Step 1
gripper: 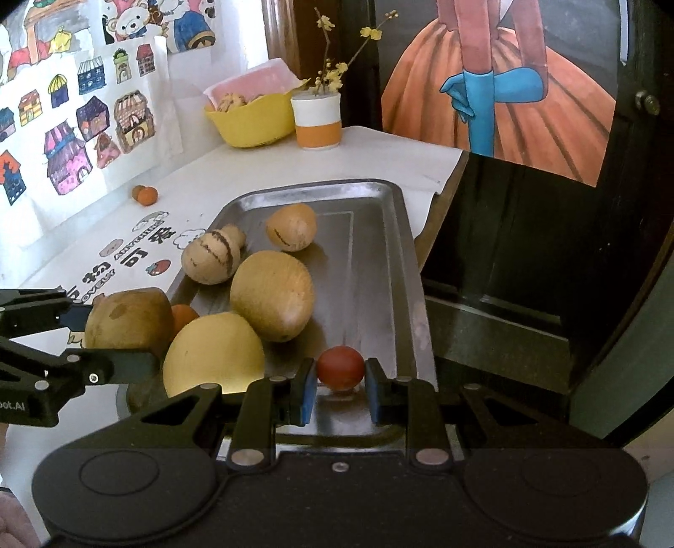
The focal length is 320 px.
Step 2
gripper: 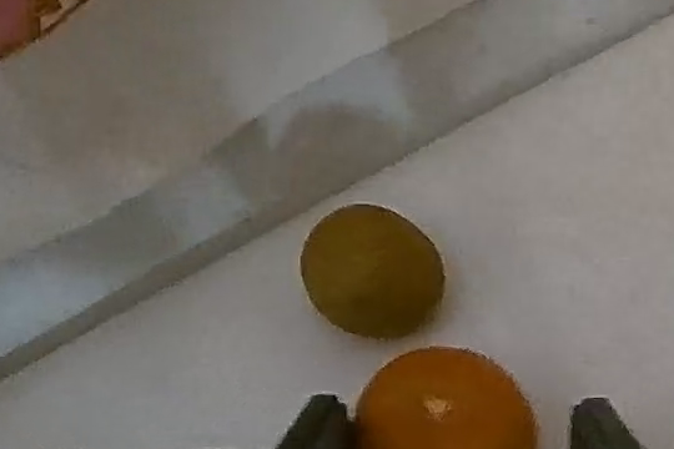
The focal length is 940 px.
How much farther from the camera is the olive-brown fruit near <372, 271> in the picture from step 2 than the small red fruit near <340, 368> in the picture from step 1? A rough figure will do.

50 mm

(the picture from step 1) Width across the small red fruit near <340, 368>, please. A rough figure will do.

22 mm

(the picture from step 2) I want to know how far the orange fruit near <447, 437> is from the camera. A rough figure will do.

156 mm

